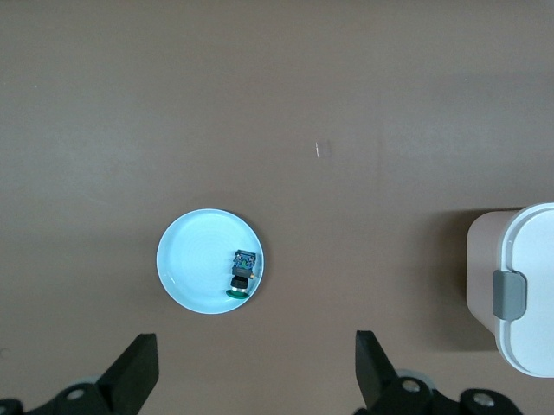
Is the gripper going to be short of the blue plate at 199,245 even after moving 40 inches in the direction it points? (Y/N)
N

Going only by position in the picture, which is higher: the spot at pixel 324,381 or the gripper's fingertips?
the gripper's fingertips

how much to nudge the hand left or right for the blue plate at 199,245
13.1 centimeters to the left

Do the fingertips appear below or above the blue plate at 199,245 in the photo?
below

